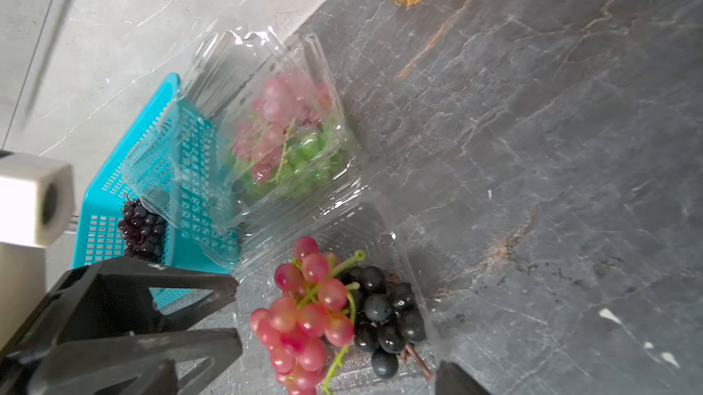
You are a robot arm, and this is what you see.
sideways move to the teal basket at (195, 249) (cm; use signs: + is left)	11.8
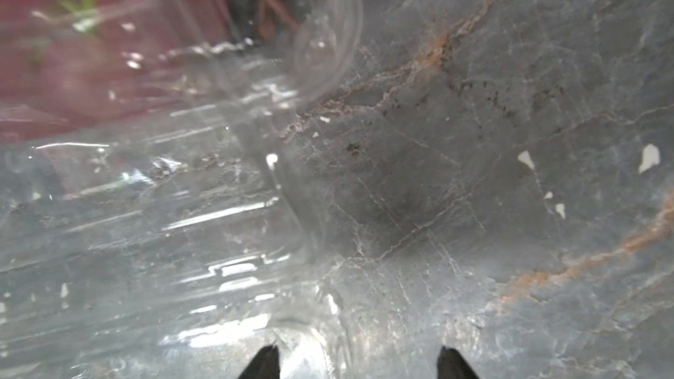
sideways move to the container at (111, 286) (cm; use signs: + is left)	12.3
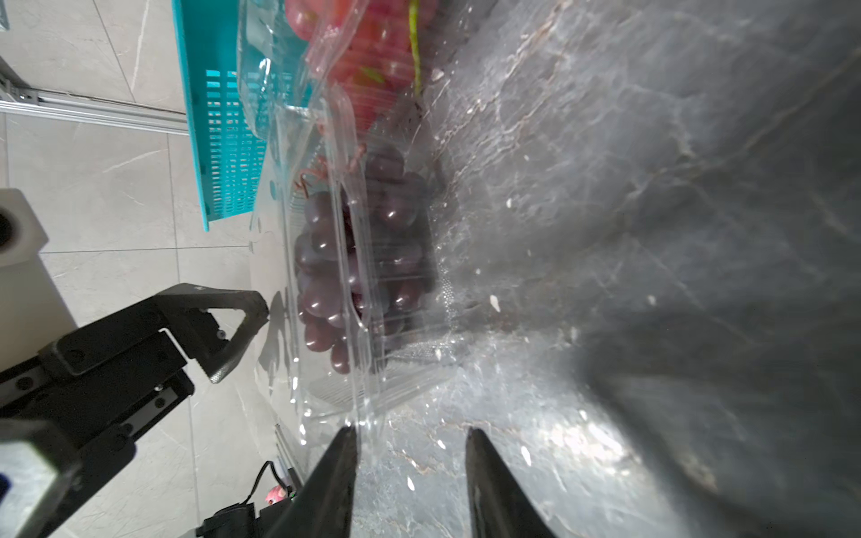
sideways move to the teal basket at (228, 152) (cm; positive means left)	18.7
